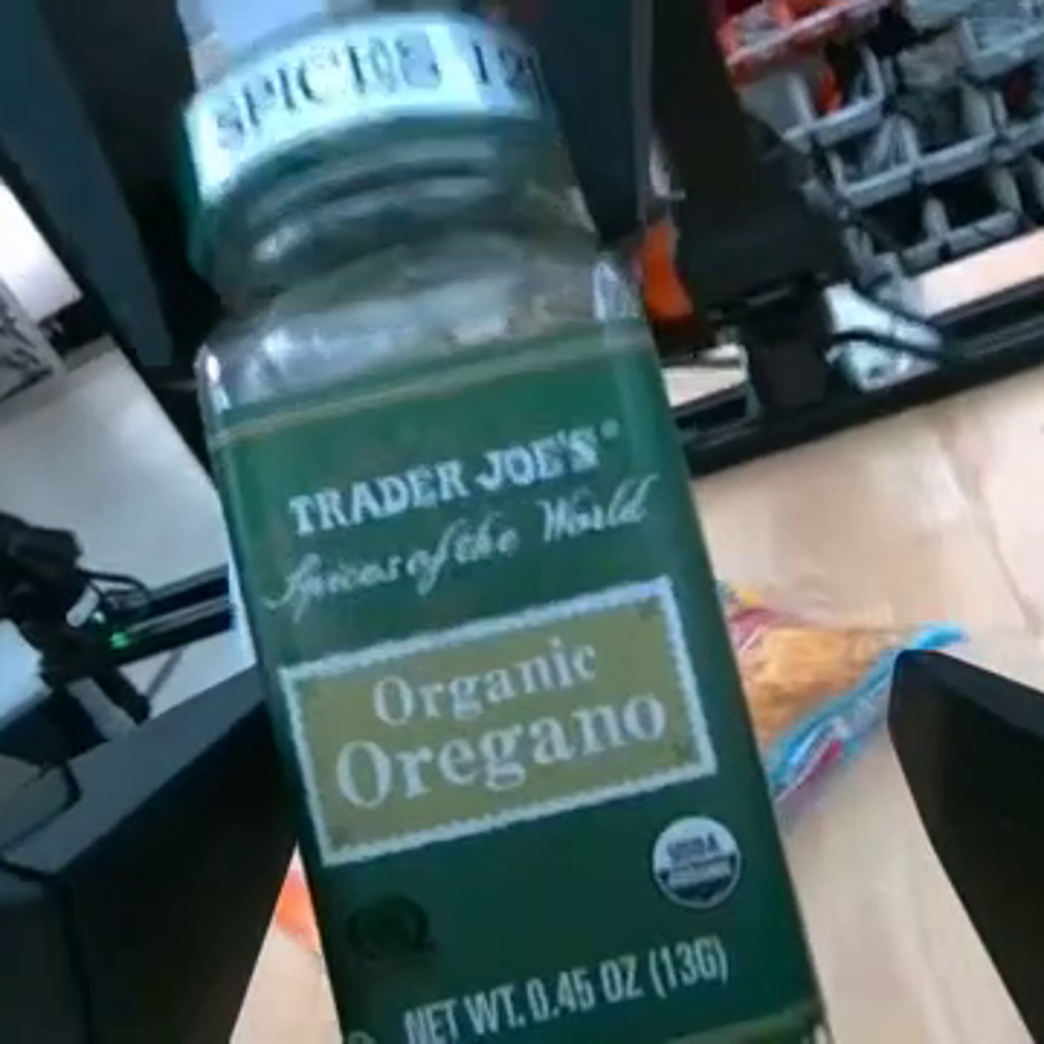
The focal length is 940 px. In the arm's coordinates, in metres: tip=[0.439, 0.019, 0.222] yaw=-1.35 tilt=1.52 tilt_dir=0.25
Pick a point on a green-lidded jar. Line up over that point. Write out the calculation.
Green-lidded jar: pixel (555, 903)
Going straight down, the gripper lands at: (603, 687)
Offset right in the image ≈ -0.006 m
Offset up in the image ≈ -0.035 m
Image right, in the arm's axes = (cos(yaw), sin(yaw)) = (cos(-1.35), sin(-1.35)) = (0.219, -0.976)
Image up, in the arm's axes = (-sin(yaw), cos(yaw)) = (0.976, 0.219)
Move = offset right * image right + offset up * image up = -0.006 * (0.219, -0.976) + (-0.035) * (0.976, 0.219) = (-0.035, -0.002) m
New position = tip + move = (0.439, 0.019) + (-0.035, -0.002) = (0.404, 0.017) m
Distance to move = sqrt((-0.035)^2 + (-0.002)^2) = 0.035 m
Already lined up (within 0.02 m)? 0.035 >= 0.02, so no
